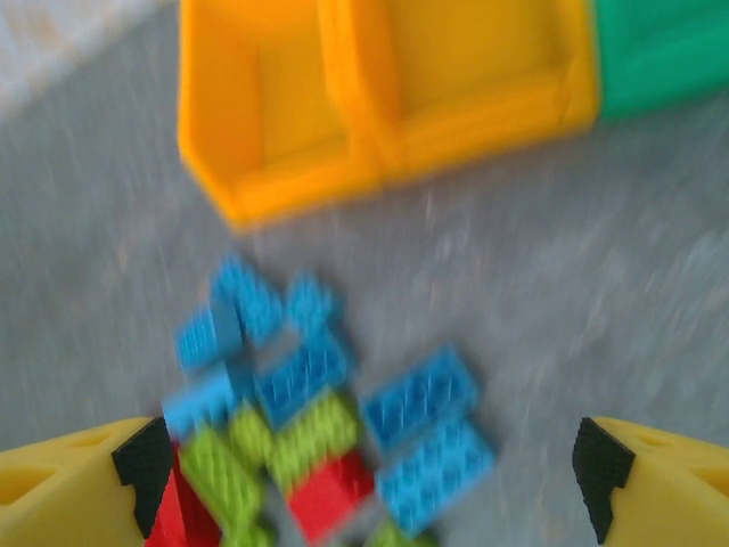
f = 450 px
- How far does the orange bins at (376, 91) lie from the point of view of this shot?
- 256 mm.
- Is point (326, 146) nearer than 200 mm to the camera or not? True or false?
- False.
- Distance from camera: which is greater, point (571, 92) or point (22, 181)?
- Point (22, 181).
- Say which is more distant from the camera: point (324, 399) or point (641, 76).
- Point (324, 399).
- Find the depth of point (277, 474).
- 279 mm.
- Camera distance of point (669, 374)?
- 218 mm.
